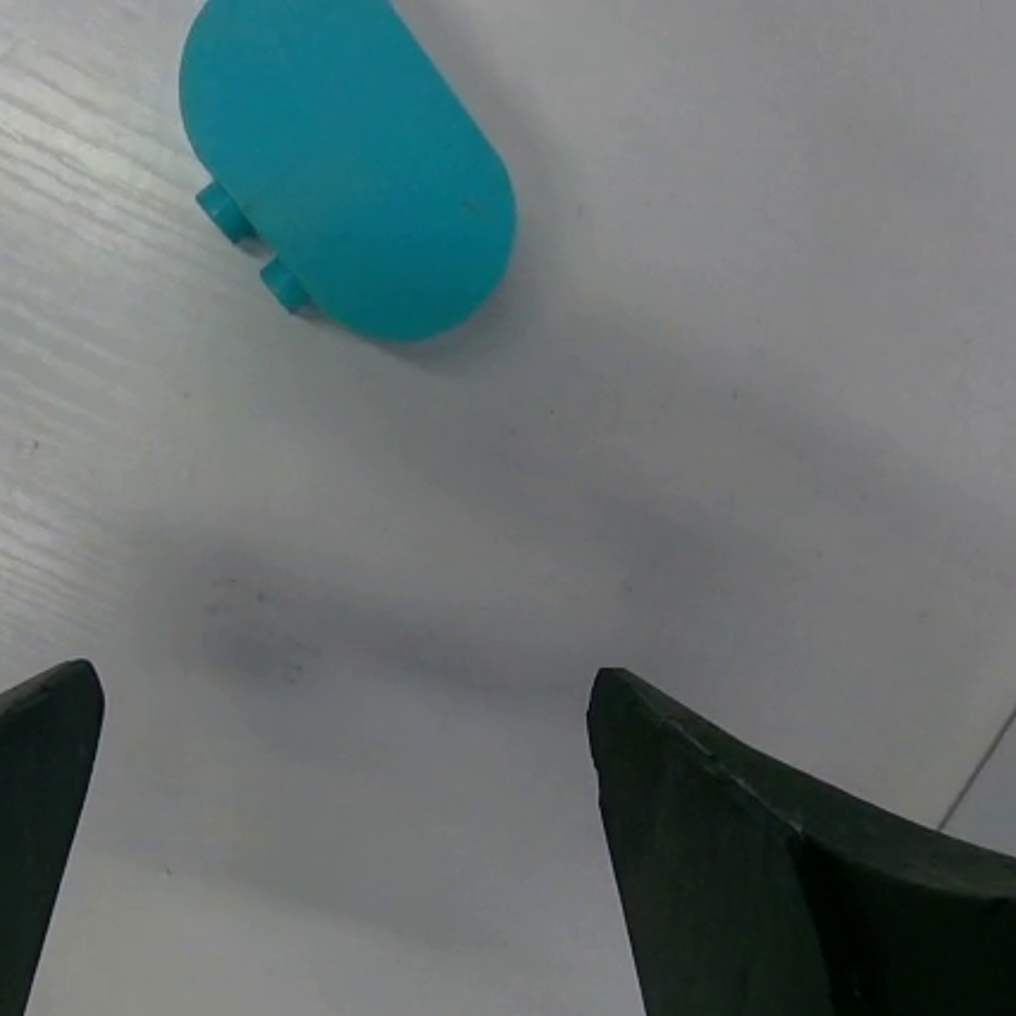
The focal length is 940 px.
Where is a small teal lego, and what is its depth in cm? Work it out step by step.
Position in the image: (347, 160)
Opposite edges: (227, 238), (445, 83)
Span in pixels = √((445 − 227)² + (238 − 83)²) = 267 px
True span ≈ 4.4 cm
Depth = focal length × true span ÷ span in pixels = 940 × 4.4 ÷ 267 = 15.5 cm
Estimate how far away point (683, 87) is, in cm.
18.2
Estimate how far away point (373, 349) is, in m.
0.19
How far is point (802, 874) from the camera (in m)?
0.07
